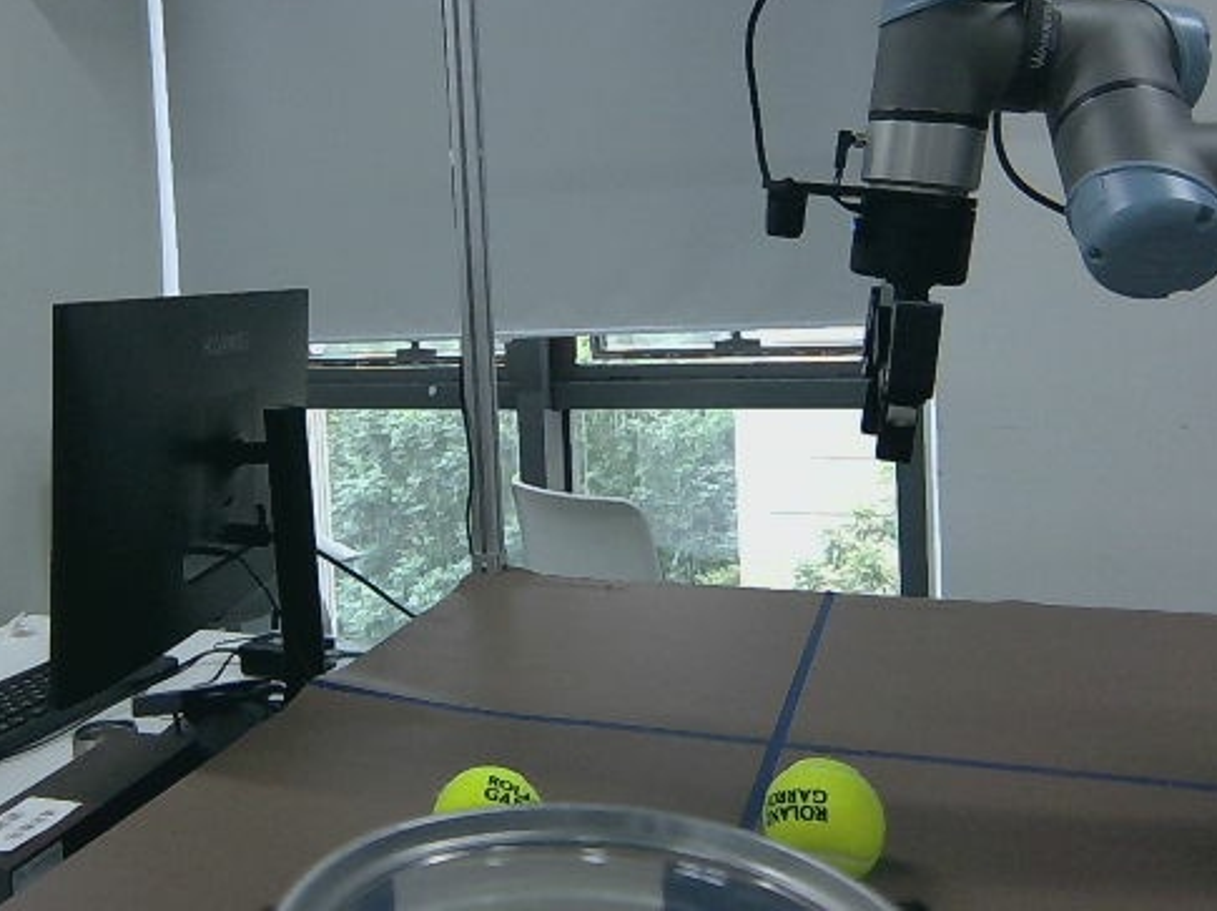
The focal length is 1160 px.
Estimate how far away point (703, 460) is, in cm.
272.7
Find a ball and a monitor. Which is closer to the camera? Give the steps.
Ball: at (824, 809), depth ≈ 65.0 cm
Monitor: at (184, 503), depth ≈ 105.5 cm
Compare the depths: 65.0 < 105.5
Closer: ball
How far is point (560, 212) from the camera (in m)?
2.558
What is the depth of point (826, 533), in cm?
262.3
